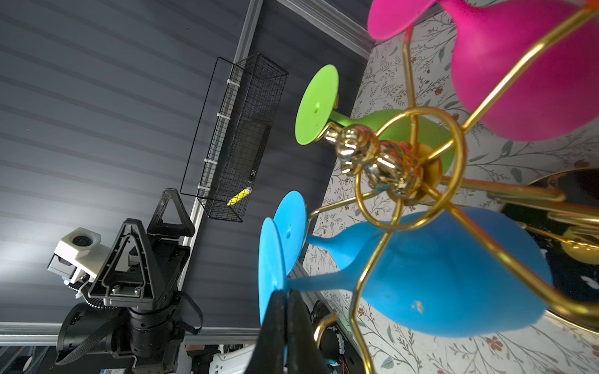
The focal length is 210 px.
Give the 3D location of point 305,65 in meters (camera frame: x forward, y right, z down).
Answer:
(0.671, 0.016, -0.360)

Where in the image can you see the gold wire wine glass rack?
(389, 166)

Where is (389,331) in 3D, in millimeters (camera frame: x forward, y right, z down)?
(422, 167, 254)

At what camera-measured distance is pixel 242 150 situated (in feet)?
1.849

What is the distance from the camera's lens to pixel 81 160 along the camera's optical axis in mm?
496

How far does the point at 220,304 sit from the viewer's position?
72.1cm

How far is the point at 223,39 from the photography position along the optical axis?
1.862 ft

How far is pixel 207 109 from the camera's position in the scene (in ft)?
1.916

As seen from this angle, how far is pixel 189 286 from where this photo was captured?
66.8cm

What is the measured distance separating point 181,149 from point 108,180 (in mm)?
191

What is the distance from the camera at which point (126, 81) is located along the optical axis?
50.0 centimetres

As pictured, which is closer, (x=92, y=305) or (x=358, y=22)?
(x=92, y=305)

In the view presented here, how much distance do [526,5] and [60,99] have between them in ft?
2.525

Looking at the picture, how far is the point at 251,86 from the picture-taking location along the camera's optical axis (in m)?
0.605

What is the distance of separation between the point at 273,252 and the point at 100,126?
0.640 meters

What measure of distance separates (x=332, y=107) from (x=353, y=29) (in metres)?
0.655

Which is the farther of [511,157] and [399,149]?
[511,157]

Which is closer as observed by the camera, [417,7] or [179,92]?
[417,7]
